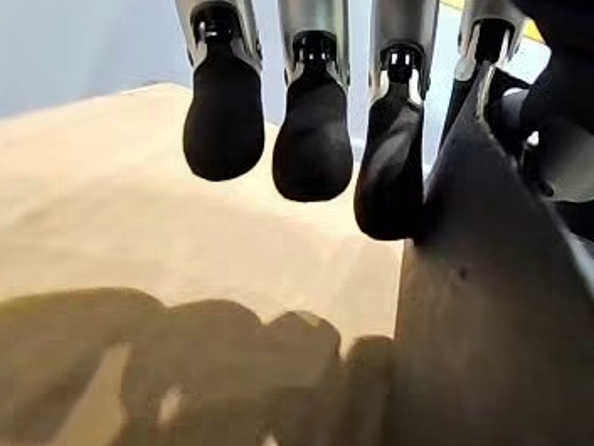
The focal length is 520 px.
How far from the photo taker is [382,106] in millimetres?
128

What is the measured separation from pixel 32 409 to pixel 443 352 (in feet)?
0.279

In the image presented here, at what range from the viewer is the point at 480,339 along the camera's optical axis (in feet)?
0.230

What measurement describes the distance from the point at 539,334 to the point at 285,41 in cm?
10.5

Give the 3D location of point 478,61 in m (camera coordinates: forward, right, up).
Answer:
(0.144, 0.052, 0.047)

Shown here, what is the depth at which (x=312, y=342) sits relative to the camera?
16.0 cm

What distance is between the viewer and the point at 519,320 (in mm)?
60

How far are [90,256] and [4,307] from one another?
31 mm

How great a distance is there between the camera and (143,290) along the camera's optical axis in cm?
16.3

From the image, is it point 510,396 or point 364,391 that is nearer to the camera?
point 510,396

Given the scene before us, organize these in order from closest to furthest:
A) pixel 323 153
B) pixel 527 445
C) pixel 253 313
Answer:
pixel 527 445, pixel 323 153, pixel 253 313

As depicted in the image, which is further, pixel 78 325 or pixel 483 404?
pixel 78 325

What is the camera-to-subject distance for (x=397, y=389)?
0.101 metres

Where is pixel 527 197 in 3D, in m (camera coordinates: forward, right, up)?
(0.067, 0.031, 0.003)

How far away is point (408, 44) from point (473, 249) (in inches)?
2.69

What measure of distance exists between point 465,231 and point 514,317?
0.093 feet

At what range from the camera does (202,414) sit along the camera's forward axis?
127 mm

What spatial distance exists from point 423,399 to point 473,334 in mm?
20

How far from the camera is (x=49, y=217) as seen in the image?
0.180 meters

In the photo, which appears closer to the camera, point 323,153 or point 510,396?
point 510,396

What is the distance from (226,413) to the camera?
5.07 inches

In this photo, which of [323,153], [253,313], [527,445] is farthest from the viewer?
[253,313]

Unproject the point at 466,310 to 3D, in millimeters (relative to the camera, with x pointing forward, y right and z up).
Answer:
(78, 25, -13)
